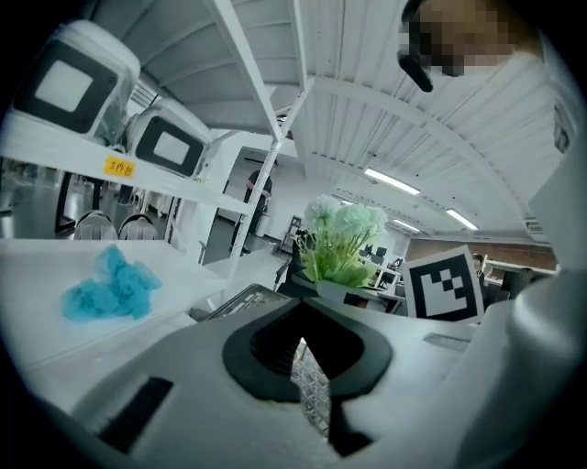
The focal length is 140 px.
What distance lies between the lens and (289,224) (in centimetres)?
399.2

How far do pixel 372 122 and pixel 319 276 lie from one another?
8.385 feet

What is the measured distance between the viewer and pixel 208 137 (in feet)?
1.42

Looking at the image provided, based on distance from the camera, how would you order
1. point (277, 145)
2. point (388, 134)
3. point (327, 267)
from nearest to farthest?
point (327, 267)
point (277, 145)
point (388, 134)

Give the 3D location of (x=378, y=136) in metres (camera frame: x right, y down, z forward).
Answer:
(1.363, -1.642, 1.891)

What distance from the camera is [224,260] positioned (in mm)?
1671

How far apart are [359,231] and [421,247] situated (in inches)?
232.60

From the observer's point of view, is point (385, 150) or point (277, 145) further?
point (385, 150)

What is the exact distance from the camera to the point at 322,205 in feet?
0.64

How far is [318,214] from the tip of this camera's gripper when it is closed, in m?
0.12

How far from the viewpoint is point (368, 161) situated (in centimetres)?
270.5

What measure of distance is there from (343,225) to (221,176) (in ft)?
3.46

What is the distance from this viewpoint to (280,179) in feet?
13.51

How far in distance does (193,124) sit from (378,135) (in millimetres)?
2606

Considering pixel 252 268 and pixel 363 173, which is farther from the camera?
pixel 363 173

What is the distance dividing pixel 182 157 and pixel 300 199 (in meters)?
3.79

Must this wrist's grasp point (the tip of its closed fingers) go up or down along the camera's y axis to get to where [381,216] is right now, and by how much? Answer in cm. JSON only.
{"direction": "up", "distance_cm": 7.4}

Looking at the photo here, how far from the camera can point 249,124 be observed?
1.981 ft

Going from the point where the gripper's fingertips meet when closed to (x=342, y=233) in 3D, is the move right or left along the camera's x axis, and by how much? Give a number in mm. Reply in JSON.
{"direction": "right", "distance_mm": 49}

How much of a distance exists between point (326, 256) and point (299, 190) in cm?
409.7

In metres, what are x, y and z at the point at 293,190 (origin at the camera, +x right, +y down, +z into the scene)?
(-0.135, -1.296, 4.076)

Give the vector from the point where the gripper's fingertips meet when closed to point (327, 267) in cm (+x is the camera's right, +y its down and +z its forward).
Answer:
(3.5, -0.2, 8.6)

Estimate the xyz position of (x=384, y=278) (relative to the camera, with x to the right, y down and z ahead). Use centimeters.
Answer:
(254.6, 136.9, 359.3)

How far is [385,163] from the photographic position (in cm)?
248.9

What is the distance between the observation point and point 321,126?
87.34 inches

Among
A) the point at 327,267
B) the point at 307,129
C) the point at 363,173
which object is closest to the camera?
the point at 327,267

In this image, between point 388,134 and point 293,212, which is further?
point 293,212
